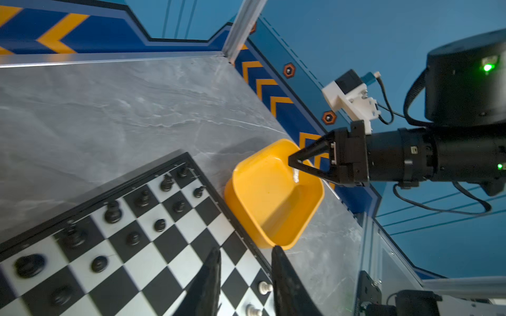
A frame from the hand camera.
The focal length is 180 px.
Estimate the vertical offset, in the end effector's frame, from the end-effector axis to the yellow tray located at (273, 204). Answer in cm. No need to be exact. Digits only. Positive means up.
-19

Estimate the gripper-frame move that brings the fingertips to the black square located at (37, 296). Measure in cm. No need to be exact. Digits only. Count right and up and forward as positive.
(-20, -10, 4)

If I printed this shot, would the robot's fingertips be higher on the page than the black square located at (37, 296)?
yes

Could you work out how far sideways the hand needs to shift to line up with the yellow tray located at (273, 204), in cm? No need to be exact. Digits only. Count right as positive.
6

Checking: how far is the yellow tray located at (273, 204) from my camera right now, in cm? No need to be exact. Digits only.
41

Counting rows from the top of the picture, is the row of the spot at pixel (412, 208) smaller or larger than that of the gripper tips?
smaller

